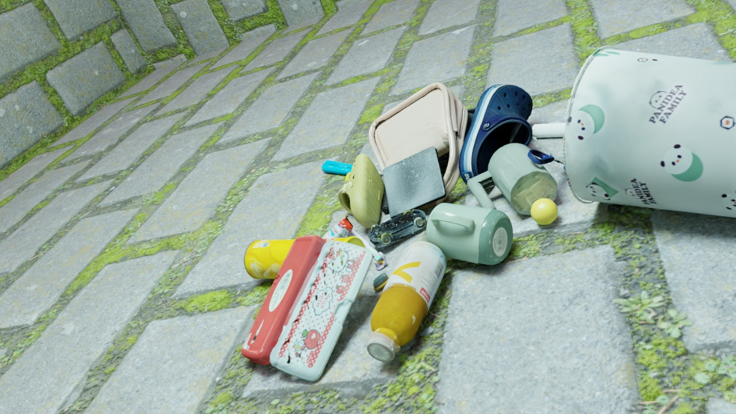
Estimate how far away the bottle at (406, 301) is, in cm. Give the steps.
Edges: (431, 243), (377, 360)
Physical size across the line of sight ≈ 17.6 cm
Size in the image = √((431 - 377)² + (360 - 243)²) = 129 px
Focal length ≈ 600 px
Distance from the camera = focal length × physical size / size in the image = 600 × 17.6 / 129 = 81.9 cm
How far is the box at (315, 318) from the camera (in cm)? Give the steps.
Edges: (340, 240), (281, 371)
Physical size across the line of sight ≈ 20.7 cm
Size in the image = √((340 - 281)² + (371 - 240)²) = 144 px
Distance from the camera = focal length × physical size / size in the image = 600 × 20.7 / 144 = 86.2 cm
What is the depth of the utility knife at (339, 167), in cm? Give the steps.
Edges: (321, 165), (350, 171)
Physical size across the line of sight ≈ 6.4 cm
Size in the image = √((350 - 321)² + (171 - 165)²) = 30 px
Distance from the camera = focal length × physical size / size in the image = 600 × 6.4 / 30 = 128.0 cm
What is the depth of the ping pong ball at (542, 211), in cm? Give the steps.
Edges: (530, 211), (557, 211)
Physical size across the line of sight ≈ 4.2 cm
Size in the image = 557 - 530 = 27 px
Distance from the camera = focal length × physical size / size in the image = 600 × 4.2 / 27 = 93.3 cm
